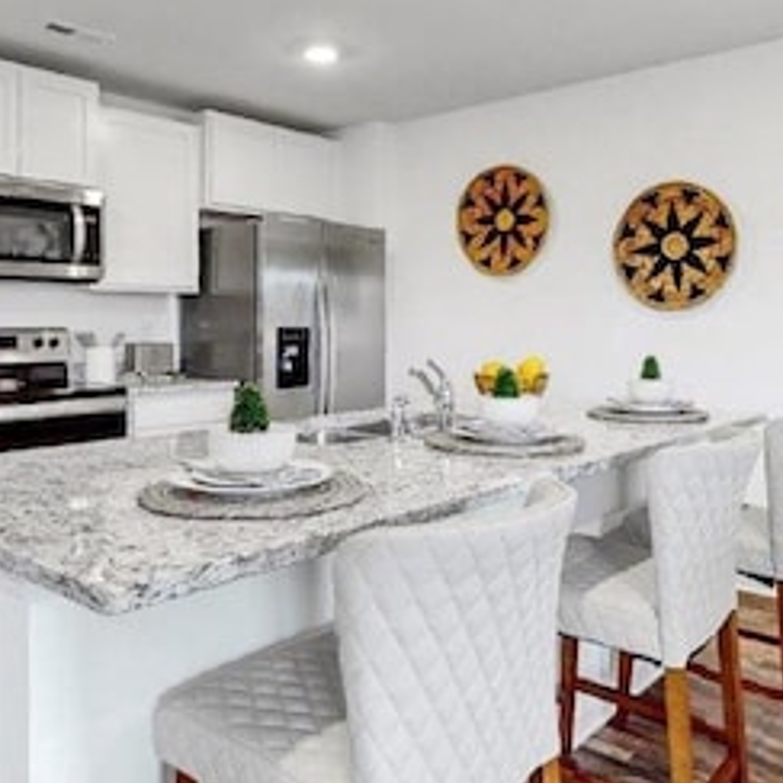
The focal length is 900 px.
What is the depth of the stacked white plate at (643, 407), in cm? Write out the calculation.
Endpoints: (597, 409), (698, 411)
Real size ≈ 30.4 cm
Size in the image = √((698 - 597)² + (411 - 409)²) = 101 px
Distance from the camera = focal length · real size / size in the image = 900 · 30.4 / 101 = 270.9 cm
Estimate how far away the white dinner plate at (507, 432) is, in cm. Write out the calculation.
Endpoints: (452, 429), (557, 438)
Real size ≈ 24.5 cm
Size in the image = √((557 - 452)² + (438 - 429)²) = 105 px
Distance from the camera = focal length · real size / size in the image = 900 · 24.5 / 105 = 210.0 cm
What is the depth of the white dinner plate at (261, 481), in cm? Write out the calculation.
Endpoints: (164, 481), (334, 477)
Real size ≈ 26.8 cm
Size in the image = √((334 - 164)² + (481 - 477)²) = 170 px
Distance from the camera = focal length · real size / size in the image = 900 · 26.8 / 170 = 141.9 cm
